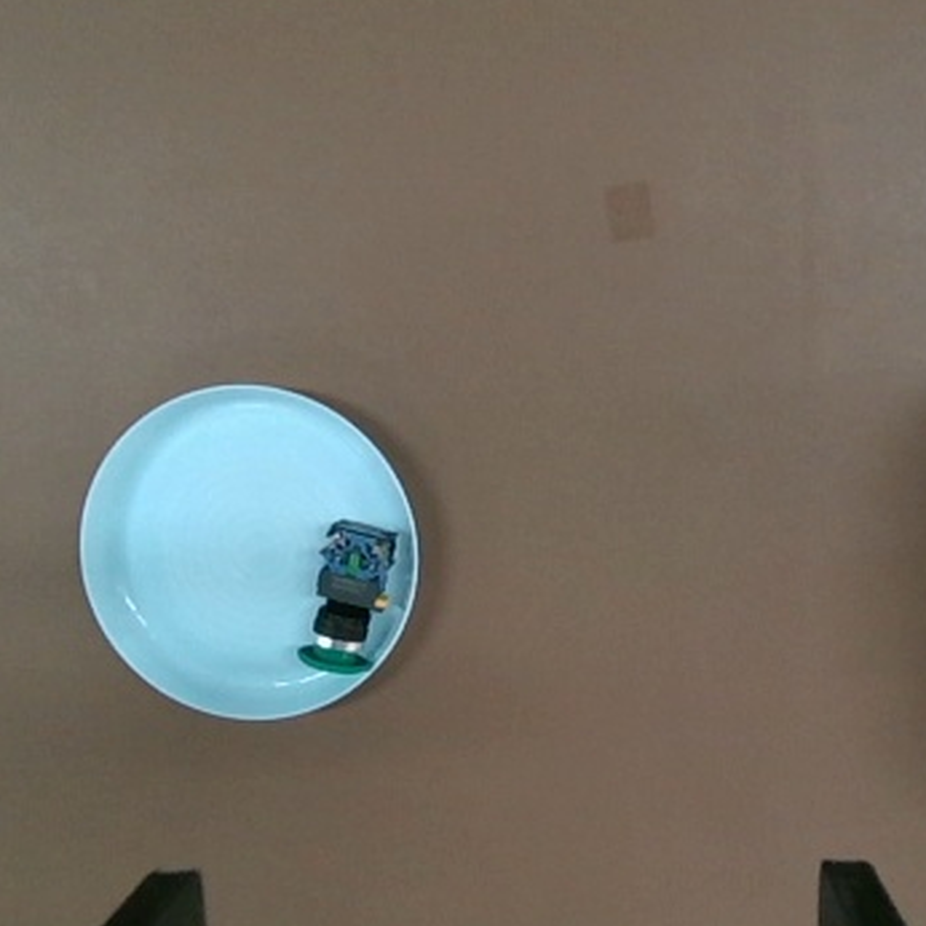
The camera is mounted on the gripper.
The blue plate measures 186 mm across.
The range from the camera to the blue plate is 576 mm.
